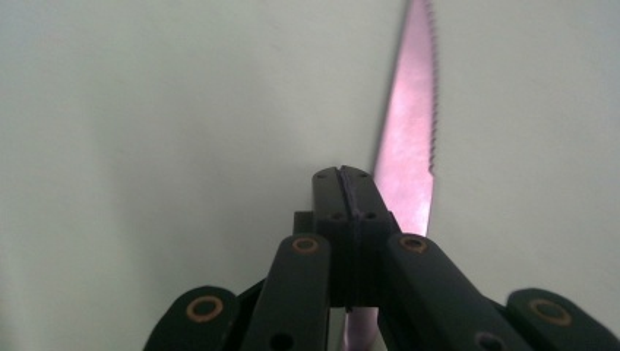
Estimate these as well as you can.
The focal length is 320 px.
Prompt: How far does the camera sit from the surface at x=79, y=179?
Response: roughly 12.5 centimeters

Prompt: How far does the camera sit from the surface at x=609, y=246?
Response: roughly 10.1 centimeters

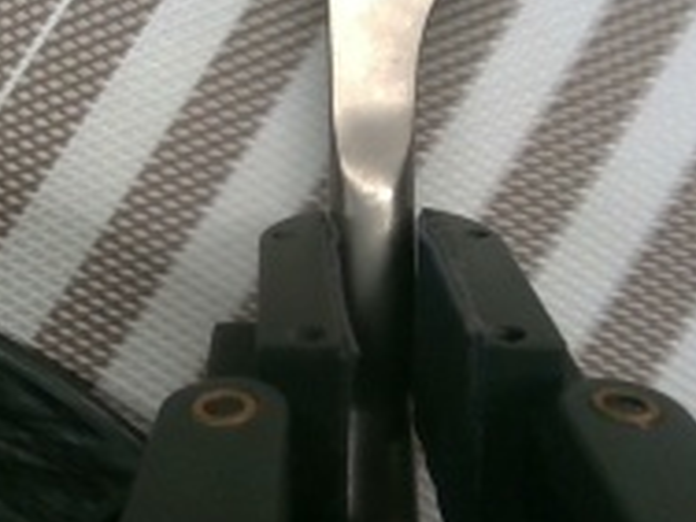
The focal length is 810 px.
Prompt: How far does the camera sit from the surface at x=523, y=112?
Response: roughly 12.0 centimeters

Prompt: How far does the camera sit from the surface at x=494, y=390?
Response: roughly 7.6 centimeters

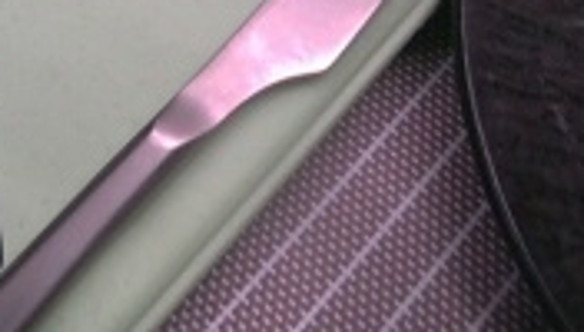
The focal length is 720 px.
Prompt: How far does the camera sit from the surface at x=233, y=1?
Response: roughly 16.5 centimeters

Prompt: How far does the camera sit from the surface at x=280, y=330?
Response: roughly 14.6 centimeters

